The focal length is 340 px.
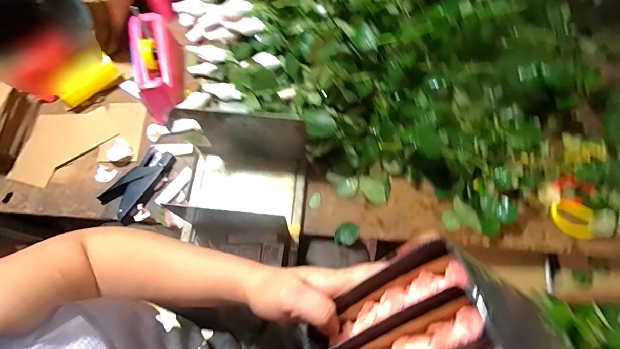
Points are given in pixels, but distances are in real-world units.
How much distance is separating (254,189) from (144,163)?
8.65 inches

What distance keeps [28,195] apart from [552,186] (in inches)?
39.93

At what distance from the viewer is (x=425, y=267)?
0.898 feet

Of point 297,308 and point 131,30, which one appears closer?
point 297,308

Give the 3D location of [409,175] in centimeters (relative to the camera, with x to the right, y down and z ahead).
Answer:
(19.9, 0.3, 67.9)

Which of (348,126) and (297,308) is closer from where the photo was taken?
(297,308)

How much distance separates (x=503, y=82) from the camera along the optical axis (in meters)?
0.658

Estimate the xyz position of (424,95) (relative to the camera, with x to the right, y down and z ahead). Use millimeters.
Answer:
(225, -154, 668)

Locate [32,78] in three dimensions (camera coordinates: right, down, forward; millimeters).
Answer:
(-600, -206, 736)

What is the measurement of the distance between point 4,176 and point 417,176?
81.9 centimetres

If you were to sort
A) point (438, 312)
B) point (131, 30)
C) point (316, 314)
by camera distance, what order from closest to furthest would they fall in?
point (438, 312) < point (316, 314) < point (131, 30)

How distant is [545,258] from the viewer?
0.713m

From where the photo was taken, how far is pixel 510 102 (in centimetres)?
68.3

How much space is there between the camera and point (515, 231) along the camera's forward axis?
63.8 centimetres

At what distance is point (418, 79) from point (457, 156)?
0.172 m

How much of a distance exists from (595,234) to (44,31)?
113.7 cm

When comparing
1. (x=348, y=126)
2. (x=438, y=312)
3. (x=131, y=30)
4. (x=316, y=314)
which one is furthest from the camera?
(x=131, y=30)

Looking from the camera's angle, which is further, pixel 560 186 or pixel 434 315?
pixel 560 186

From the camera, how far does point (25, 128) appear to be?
0.696 m

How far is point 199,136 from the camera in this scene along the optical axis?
0.702 m

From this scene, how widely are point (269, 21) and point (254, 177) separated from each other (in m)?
0.312

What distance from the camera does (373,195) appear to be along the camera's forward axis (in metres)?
0.666

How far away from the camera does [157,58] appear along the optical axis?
2.292 feet
